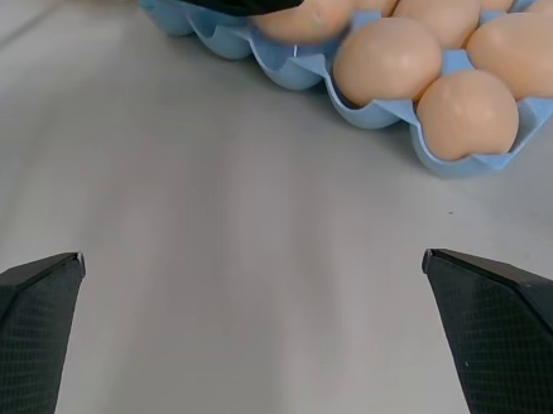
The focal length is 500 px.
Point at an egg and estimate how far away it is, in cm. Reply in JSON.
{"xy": [467, 114], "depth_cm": 19.7}
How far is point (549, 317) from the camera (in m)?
0.067
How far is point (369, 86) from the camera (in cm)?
21.7
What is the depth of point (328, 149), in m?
0.240
